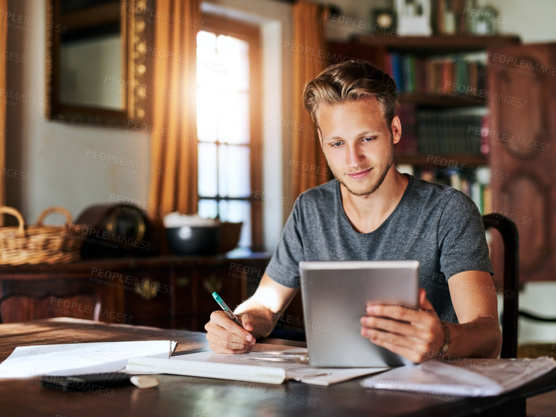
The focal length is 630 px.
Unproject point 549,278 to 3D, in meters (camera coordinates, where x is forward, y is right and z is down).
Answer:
(4.13, 1.78, 0.46)

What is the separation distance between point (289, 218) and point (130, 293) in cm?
113

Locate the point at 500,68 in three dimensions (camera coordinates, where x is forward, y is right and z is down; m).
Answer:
(4.18, 1.47, -0.93)

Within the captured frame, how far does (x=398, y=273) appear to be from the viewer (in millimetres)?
986

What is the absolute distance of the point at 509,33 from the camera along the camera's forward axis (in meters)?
4.68

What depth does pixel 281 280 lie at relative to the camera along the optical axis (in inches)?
70.6

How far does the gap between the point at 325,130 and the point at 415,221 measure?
1.10 feet

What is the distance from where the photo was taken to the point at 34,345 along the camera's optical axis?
4.70 ft

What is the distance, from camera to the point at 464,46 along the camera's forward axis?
4.50 meters

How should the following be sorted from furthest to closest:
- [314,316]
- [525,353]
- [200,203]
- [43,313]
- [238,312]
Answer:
[200,203] > [525,353] > [43,313] > [238,312] > [314,316]

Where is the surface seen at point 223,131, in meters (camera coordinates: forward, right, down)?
(4.10, -0.35, -0.49)

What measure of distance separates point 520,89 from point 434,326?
351 centimetres

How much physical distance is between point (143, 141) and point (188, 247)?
2.43 ft

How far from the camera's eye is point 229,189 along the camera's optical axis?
412 cm

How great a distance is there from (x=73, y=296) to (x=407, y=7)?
3195mm

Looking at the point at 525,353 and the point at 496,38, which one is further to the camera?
the point at 496,38

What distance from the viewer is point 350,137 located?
161 cm

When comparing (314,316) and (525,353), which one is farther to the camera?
(525,353)

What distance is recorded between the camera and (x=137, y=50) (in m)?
3.42

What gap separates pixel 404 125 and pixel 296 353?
329 centimetres

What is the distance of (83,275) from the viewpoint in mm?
2565

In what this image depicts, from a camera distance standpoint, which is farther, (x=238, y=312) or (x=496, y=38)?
(x=496, y=38)

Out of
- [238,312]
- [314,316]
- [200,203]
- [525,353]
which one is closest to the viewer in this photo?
[314,316]
